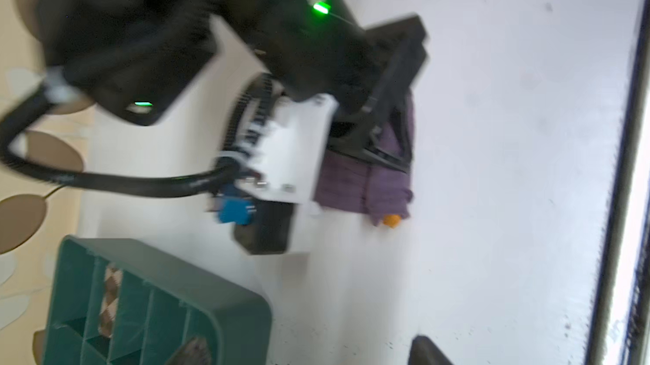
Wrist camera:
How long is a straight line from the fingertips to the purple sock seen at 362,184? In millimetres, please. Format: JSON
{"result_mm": 185}
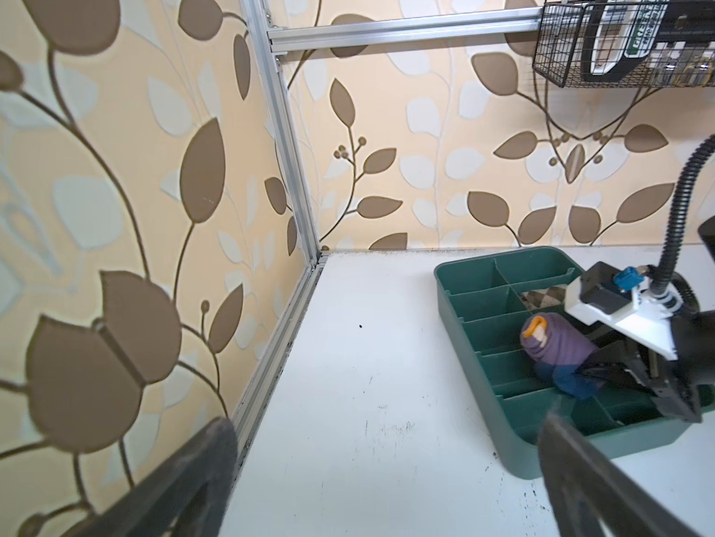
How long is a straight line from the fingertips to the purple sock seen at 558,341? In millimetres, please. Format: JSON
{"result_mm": 301}
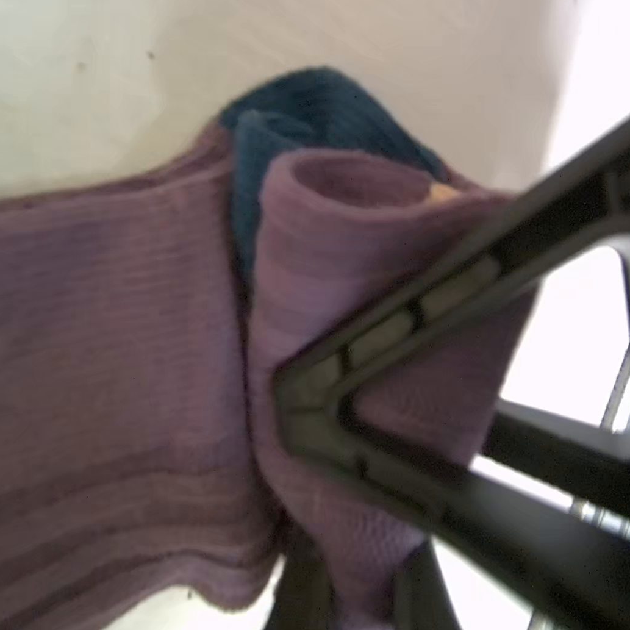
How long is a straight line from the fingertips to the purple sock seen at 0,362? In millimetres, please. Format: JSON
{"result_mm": 76}
